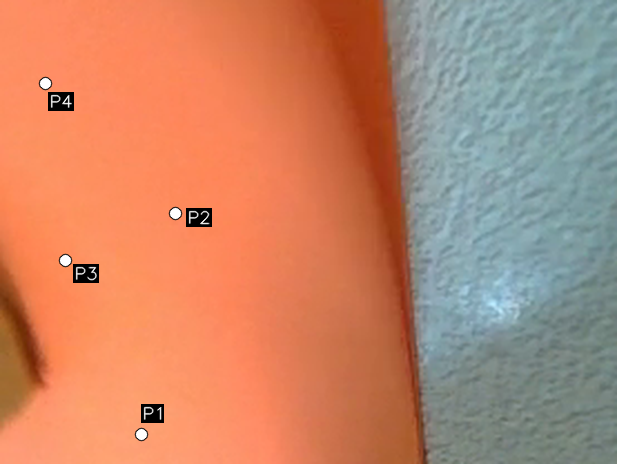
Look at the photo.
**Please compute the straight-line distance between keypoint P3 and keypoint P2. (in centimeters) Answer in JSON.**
{"value_cm": 2}

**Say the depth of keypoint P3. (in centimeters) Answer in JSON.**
{"value_cm": 9}

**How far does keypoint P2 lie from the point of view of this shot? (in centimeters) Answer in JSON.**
{"value_cm": 7}

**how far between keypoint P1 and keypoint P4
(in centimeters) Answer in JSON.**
{"value_cm": 4}

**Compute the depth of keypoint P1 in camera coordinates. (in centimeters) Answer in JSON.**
{"value_cm": 10}

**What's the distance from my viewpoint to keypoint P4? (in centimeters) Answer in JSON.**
{"value_cm": 8}

